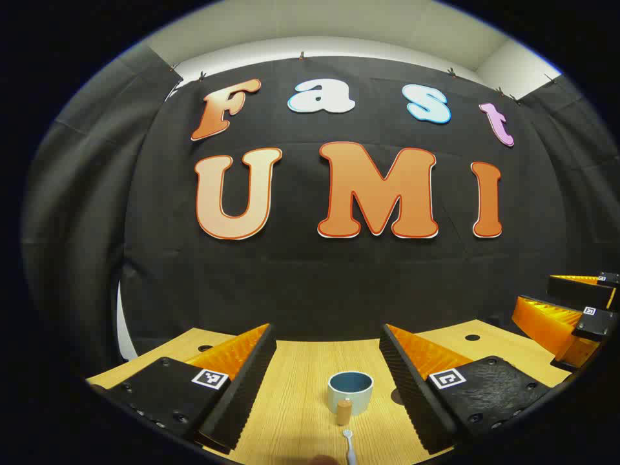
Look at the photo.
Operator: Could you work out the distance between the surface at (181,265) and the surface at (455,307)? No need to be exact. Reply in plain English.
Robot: Straight-line distance, the surface at (181,265) to the surface at (455,307): 96 cm.
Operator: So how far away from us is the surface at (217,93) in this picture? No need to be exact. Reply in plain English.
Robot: The surface at (217,93) appears at a camera distance of 61 cm.
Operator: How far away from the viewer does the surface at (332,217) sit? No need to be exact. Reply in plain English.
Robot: Measured from the camera, the surface at (332,217) is 57 cm away.
